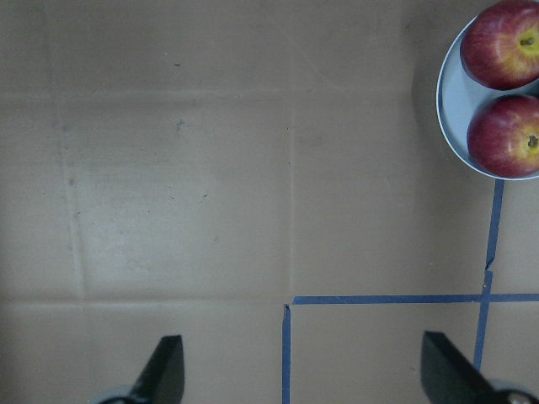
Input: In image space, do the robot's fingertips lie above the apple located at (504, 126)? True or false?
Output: False.
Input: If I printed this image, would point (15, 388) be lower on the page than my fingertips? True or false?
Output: True.
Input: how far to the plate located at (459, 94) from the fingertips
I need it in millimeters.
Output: I'd put it at 350 mm.
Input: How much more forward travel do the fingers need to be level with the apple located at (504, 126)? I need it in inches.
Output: 8.3 in ahead.
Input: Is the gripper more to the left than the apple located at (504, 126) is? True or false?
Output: true
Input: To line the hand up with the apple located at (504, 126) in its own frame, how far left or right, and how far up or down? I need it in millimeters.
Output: Go 201 mm right and 104 mm up.
